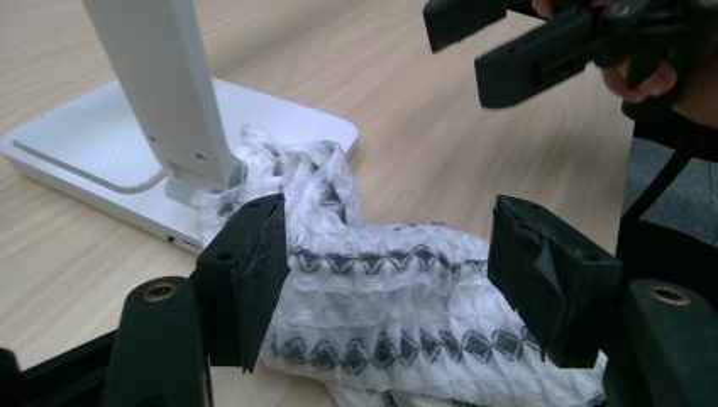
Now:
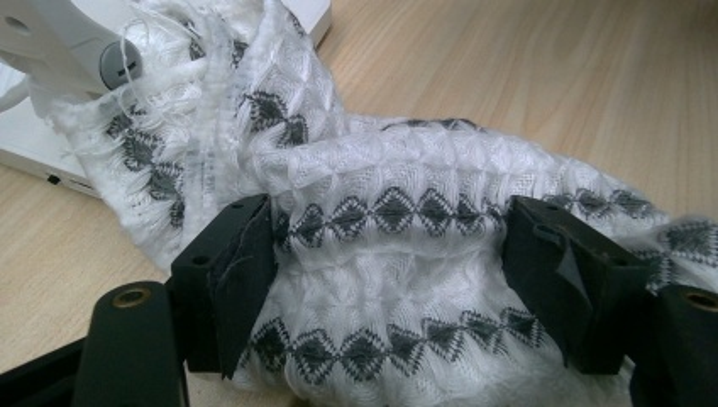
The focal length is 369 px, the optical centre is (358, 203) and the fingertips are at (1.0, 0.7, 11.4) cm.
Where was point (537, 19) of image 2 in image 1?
[497, 157]
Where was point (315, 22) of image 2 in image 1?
[348, 147]
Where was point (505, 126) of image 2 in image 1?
[471, 229]
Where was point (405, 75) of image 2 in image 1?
[405, 188]
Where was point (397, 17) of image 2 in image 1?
[401, 146]
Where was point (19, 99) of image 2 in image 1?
[154, 183]
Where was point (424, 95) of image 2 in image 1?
[417, 204]
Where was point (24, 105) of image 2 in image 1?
[158, 189]
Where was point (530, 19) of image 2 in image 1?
[493, 156]
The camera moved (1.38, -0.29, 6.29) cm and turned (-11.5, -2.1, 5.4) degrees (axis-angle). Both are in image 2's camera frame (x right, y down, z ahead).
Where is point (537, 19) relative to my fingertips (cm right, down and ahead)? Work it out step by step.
Match in image 1: (497, 157)
Lens distortion: small
Corrected for the turn = (497, 157) rotated by (11.5, 2.1, -5.4) degrees = (511, 63)
Disparity in y = 63 - 19 = 44 px
Pixels from centre = 63 - 203 = -140 px
Depth = (focal length × move down - pixels from centre × move ahead) / disparity = (369 × (-0.29) - (-140) × 6.29) / 44 = (-107.01 - (-880.6)) / 44 = 773.59 / 44 = 17.6 cm
Right of the camera = (x - centre x) × depth / focal length = (537 - 358) × 17.6 / 369 = 8.5 cm
Down from the camera = (y - centre y) × depth / focal length = (19 - 203) × 17.6 / 369 = -8.8 cm
From the fingertips = (right, down, depth) - fingertips = (8.5, -8.8, 17.6) - (1.0, 0.7, 11.4) = (7.5, -9.5, 6.2) cm
Between the fingers? no
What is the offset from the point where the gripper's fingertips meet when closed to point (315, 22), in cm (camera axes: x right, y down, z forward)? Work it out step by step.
Match in image 1: (348, 147)
Lens distortion: small
Corrected for the turn = (348, 147) rotated by (11.5, 2.1, -5.4) degrees = (352, 69)
Disparity in y = 69 - 22 = 47 px
Pixels from centre = 69 - 203 = -134 px
Depth = (focal length × move down - pixels from centre × move ahead) / disparity = (369 × (-0.29) - (-134) × 6.29) / 47 = (-107.01 - (-842.86)) / 47 = 735.85 / 47 = 15.7 cm
Right of the camera = (x - centre x) × depth / focal length = (315 - 358) × 15.7 / 369 = -1.8 cm
Down from the camera = (y - centre y) × depth / focal length = (22 - 203) × 15.7 / 369 = -7.7 cm
From the fingertips = (right, down, depth) - fingertips = (-1.8, -7.7, 15.7) - (1.0, 0.7, 11.4) = (-2.8, -8.4, 4.3) cm
Between the fingers? no
